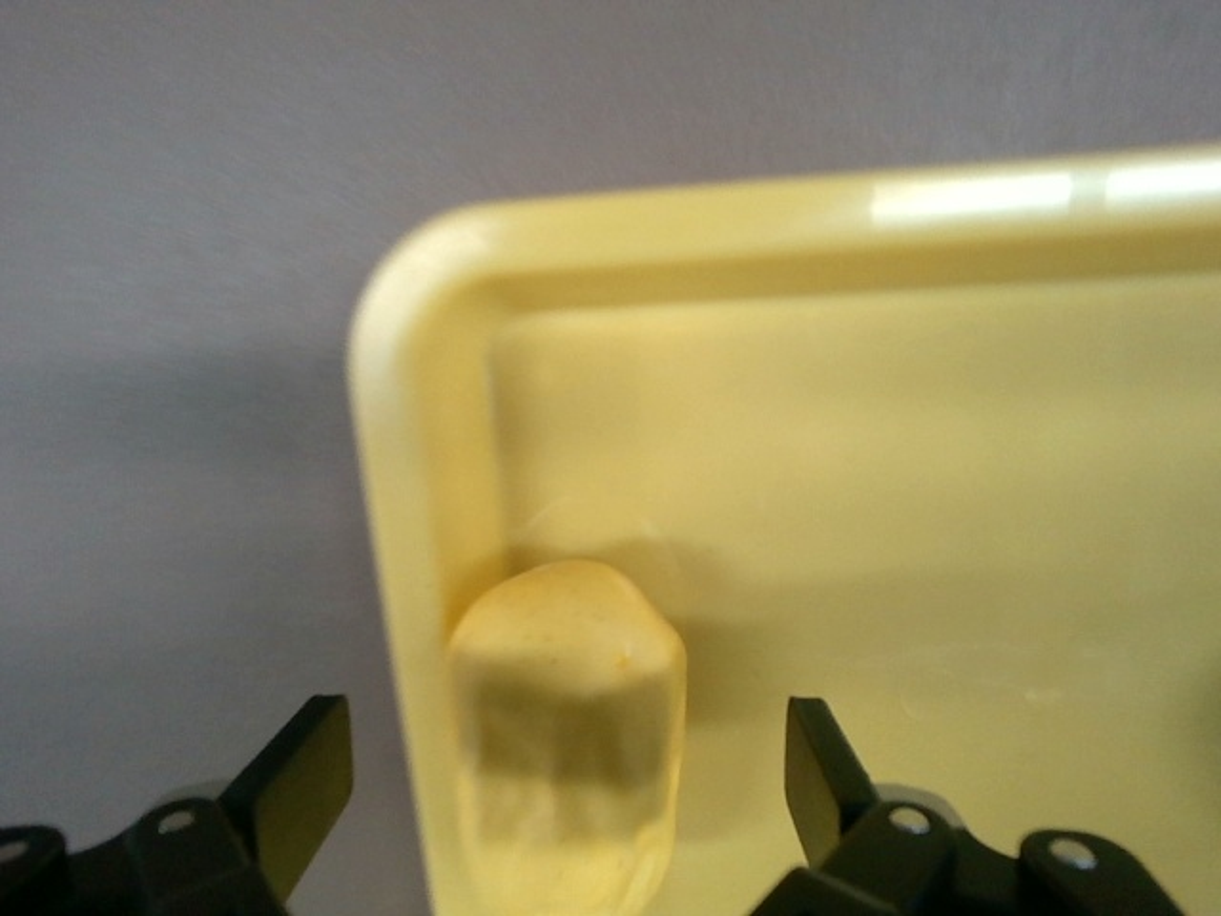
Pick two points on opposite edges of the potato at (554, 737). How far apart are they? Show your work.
Real size ≈ 5.9 cm
Edge pixels: (455, 737), (683, 737)
Apparent size = 683 - 455 = 228 px
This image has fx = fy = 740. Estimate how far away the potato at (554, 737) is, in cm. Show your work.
Depth = focal length × real size / apparent size = 740 × 5.9 / 228 = 19.1 cm
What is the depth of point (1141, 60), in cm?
16.1
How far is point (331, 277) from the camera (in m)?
0.195
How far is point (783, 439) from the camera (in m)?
0.189
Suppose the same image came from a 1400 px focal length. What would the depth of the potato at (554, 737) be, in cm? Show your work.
Depth = focal length × real size / apparent size = 1400 × 5.9 / 228 = 36.2 cm
